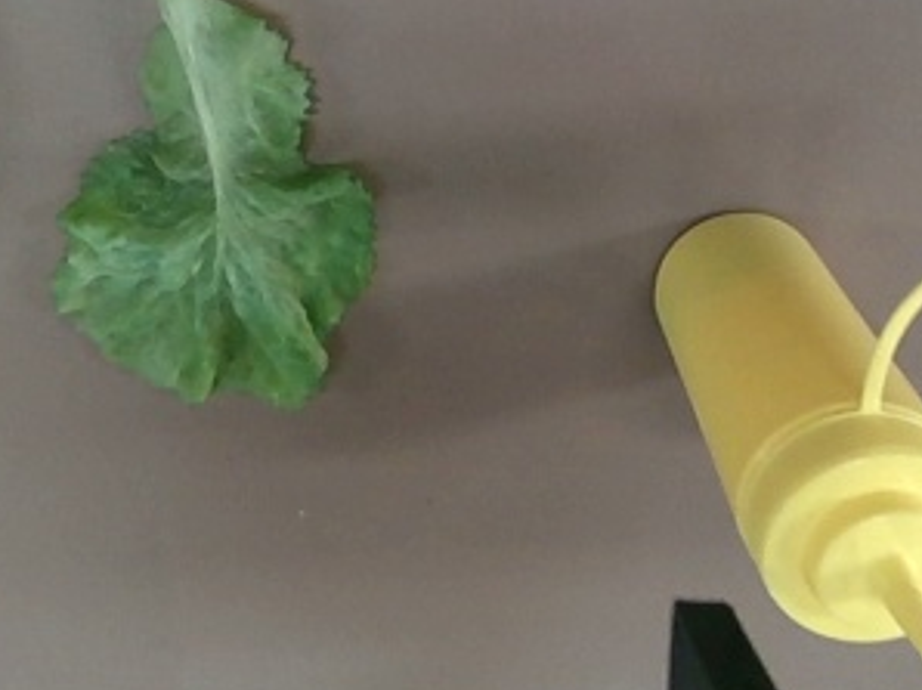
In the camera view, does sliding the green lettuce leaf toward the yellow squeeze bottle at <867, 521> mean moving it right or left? right
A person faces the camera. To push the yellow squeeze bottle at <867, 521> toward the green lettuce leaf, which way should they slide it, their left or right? right
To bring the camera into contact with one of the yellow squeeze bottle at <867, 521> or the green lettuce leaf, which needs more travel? the green lettuce leaf
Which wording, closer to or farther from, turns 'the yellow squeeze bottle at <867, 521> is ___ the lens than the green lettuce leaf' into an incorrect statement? farther from
